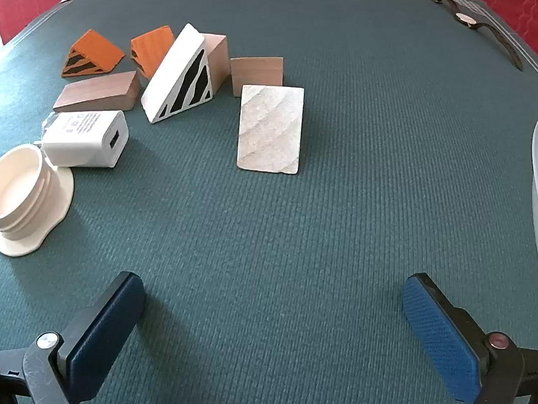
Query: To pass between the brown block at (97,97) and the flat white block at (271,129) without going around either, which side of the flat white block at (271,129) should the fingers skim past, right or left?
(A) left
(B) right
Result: A
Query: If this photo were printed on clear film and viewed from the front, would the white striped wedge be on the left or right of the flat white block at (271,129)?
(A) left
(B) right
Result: A
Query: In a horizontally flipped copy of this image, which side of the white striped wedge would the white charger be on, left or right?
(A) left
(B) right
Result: B
